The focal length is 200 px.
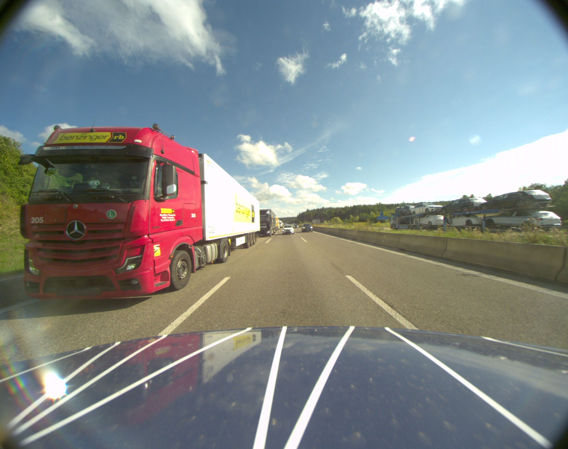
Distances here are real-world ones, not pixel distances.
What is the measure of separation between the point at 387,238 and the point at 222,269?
10831 mm

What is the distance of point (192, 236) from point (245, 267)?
305 centimetres

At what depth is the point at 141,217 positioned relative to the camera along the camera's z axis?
377 cm

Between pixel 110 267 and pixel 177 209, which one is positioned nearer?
pixel 110 267

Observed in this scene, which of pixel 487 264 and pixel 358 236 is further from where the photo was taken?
pixel 358 236

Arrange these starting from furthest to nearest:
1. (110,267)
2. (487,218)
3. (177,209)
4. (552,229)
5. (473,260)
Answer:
1. (487,218)
2. (473,260)
3. (177,209)
4. (110,267)
5. (552,229)

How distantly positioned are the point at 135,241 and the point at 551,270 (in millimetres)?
6257

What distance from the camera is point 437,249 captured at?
29.2ft

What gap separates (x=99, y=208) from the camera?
360cm

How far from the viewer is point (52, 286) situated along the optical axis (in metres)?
3.69

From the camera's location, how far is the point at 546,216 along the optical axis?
241 cm

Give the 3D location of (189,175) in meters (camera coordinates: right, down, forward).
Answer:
(-2.67, -1.44, 5.60)

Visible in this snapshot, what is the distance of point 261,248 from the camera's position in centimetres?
1461

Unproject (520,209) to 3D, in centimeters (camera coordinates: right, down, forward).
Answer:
(1815, -135, 1540)

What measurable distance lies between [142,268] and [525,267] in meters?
9.57

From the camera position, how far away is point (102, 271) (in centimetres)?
365

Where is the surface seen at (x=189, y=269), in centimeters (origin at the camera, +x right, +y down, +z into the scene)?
(-268, 119, 562)

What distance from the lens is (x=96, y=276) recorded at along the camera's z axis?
12.0 ft

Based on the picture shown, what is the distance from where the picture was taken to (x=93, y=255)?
3636mm

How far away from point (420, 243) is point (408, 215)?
23601 millimetres

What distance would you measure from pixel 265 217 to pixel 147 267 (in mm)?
25150

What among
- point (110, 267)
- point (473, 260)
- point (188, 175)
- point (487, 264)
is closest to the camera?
point (110, 267)

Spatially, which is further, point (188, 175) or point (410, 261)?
point (410, 261)
